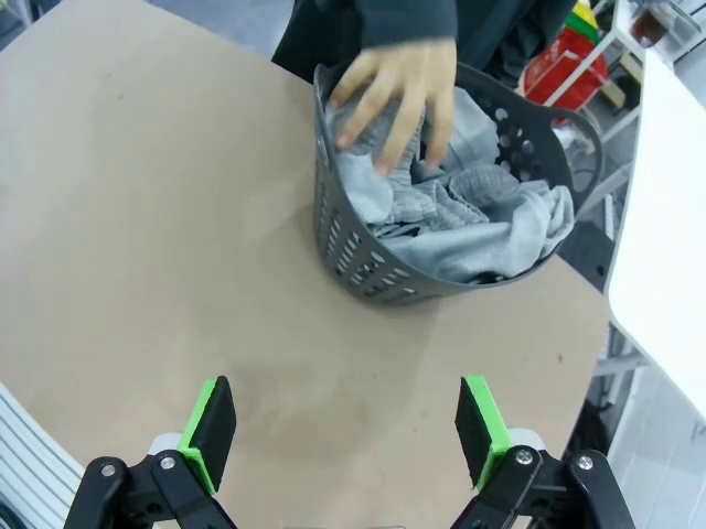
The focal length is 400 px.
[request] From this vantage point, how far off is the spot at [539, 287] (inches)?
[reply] 20.9 in
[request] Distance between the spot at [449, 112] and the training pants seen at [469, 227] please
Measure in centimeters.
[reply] 10.1 cm
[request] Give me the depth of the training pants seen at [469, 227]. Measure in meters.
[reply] 0.314 m
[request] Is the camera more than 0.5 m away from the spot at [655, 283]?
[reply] Yes
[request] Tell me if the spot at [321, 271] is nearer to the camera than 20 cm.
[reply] No
